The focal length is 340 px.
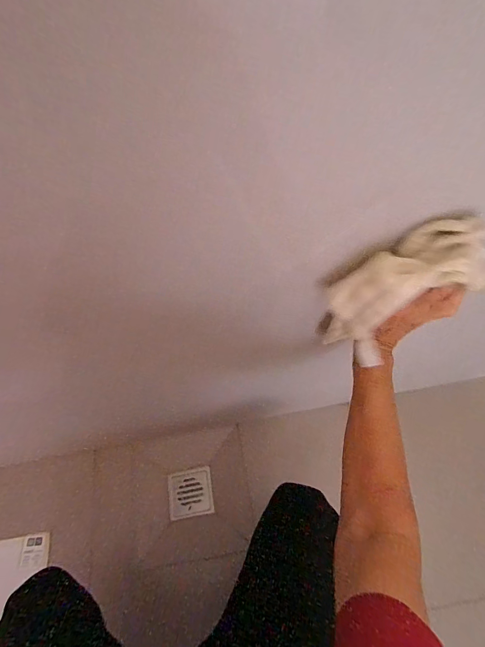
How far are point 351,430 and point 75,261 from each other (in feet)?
2.228

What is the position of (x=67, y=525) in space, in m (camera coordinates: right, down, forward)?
(-0.371, 0.428, 0.724)

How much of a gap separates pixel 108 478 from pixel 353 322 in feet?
2.284

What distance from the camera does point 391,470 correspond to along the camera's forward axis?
13.33 inches

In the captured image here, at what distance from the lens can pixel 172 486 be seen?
75.3 cm

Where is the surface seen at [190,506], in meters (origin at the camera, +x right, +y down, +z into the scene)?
(-0.113, 0.393, 0.736)

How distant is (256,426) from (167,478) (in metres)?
0.229

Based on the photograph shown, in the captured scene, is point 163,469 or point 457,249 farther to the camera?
point 163,469

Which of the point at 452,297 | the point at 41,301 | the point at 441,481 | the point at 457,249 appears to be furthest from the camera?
the point at 441,481

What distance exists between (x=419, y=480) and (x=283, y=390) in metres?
0.533

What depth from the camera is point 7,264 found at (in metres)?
0.697

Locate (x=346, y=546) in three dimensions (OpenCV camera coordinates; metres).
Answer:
(0.099, 0.211, 0.324)

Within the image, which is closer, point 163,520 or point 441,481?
point 163,520

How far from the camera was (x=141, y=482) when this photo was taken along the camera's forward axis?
75.9 cm

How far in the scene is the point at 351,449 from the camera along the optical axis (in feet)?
1.212

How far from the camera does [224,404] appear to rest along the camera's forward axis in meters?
0.814

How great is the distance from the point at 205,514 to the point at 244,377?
30.5 centimetres

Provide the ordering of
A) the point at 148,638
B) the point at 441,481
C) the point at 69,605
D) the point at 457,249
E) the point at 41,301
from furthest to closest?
the point at 441,481
the point at 41,301
the point at 148,638
the point at 69,605
the point at 457,249

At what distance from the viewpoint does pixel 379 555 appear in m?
0.301

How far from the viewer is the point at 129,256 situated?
82.0 centimetres

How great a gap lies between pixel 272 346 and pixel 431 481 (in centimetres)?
60.2

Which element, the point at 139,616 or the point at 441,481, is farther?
the point at 441,481

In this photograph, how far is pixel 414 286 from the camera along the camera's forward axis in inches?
10.77
